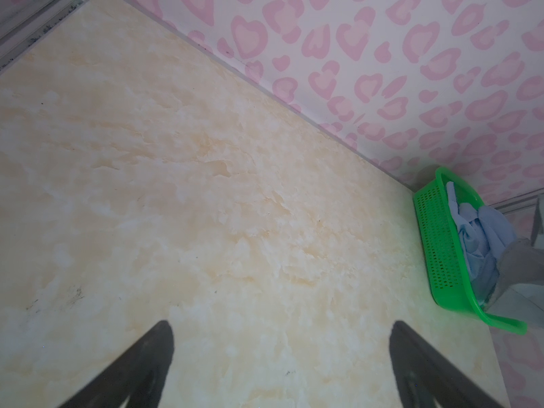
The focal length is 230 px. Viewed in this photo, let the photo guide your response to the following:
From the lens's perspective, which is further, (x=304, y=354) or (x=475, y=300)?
(x=475, y=300)

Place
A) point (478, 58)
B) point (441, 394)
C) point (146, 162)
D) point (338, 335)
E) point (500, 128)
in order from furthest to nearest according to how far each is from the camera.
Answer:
1. point (500, 128)
2. point (478, 58)
3. point (338, 335)
4. point (146, 162)
5. point (441, 394)

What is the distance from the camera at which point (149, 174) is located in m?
0.317

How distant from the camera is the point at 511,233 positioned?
52.3cm

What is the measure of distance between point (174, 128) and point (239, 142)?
10.7 cm

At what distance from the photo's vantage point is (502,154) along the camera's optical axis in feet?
1.909

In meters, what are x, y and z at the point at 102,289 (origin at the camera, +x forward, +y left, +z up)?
(0.249, 0.180, -0.085)

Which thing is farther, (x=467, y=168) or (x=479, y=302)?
(x=467, y=168)

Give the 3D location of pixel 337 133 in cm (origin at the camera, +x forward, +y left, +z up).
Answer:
(60.6, -17.6, 17.6)

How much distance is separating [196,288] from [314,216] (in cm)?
24.6

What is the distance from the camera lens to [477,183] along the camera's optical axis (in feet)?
2.224

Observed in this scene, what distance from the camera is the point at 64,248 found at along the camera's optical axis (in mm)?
246

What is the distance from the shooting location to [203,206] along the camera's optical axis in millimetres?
337

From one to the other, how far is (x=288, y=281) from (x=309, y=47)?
1.368ft

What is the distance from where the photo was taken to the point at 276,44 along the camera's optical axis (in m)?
0.455

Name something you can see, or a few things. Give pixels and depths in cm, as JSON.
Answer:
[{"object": "light blue shirt", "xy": [480, 233], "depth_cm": 52.1}]

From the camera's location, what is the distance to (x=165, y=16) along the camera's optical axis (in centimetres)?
44.6

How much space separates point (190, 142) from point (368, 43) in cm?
37.6
